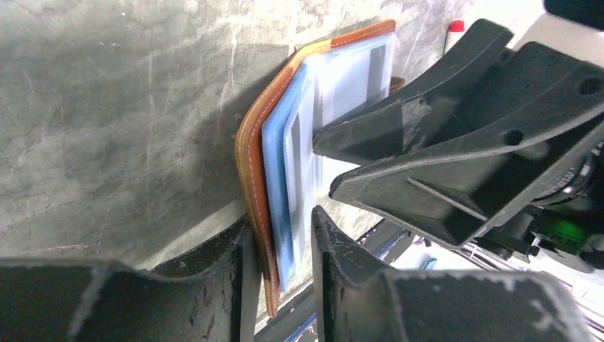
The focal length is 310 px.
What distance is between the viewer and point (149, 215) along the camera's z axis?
0.12m

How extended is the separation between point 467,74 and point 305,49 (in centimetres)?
9.2

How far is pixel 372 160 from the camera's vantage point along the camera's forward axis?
186mm

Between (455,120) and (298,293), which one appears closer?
(455,120)

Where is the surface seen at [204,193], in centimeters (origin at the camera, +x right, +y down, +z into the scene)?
(-4.4, 0.9, 14.0)

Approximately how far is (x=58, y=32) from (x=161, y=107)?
0.04m

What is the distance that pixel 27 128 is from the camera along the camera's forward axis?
8.3cm

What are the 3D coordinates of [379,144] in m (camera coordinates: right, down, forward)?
(0.046, -0.016, 0.181)

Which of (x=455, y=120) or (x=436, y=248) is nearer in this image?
(x=455, y=120)

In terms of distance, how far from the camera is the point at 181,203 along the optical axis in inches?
5.23

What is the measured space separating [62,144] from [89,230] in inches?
1.32

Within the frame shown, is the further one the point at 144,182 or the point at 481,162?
the point at 481,162

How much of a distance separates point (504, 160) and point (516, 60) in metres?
0.06

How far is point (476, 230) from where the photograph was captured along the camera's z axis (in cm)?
15.8

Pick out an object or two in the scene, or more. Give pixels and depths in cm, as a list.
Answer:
- wallet (253, 142): 11.1 cm

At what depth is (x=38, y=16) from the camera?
2.99 inches

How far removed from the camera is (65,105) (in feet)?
0.29

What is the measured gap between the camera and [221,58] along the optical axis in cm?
11.8
